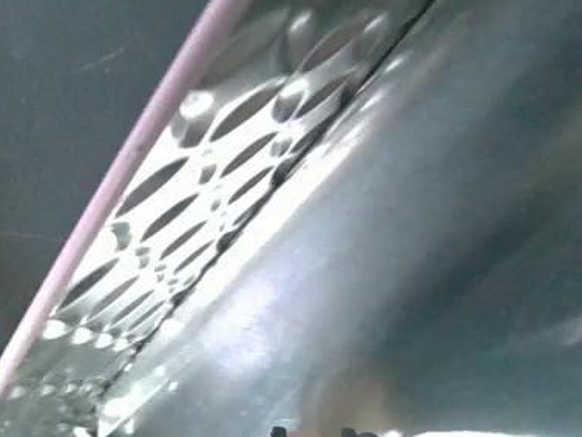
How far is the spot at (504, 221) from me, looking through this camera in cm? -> 8.4cm.
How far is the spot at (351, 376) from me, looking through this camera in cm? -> 10.0cm.
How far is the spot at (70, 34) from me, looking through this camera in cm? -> 11.4cm.
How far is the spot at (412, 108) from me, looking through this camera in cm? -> 8.4cm.
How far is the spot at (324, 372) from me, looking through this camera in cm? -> 10.1cm.
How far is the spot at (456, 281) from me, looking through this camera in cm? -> 8.9cm.
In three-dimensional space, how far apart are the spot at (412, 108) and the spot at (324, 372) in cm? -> 4.6cm.
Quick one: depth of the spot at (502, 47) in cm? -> 7.8cm.
